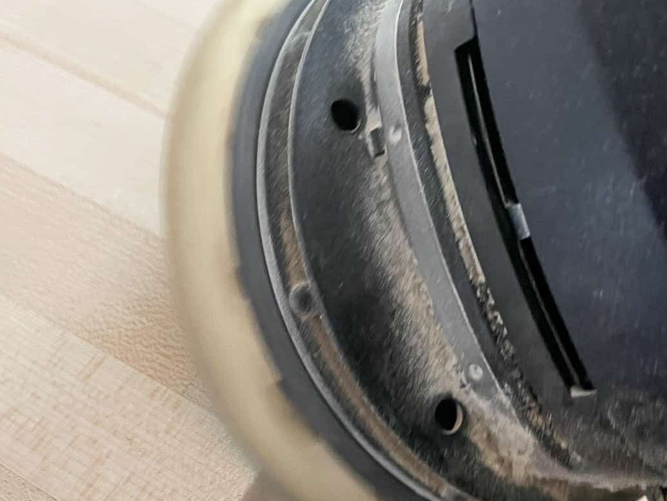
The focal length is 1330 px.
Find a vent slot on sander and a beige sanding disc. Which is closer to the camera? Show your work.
Vent slot on sander: at (516, 222), depth ≈ 25.3 cm
Beige sanding disc: at (242, 338), depth ≈ 28.0 cm
Compare the depths: 25.3 < 28.0
Closer: vent slot on sander
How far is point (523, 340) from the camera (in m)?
0.26
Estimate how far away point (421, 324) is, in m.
0.27
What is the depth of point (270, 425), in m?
0.28
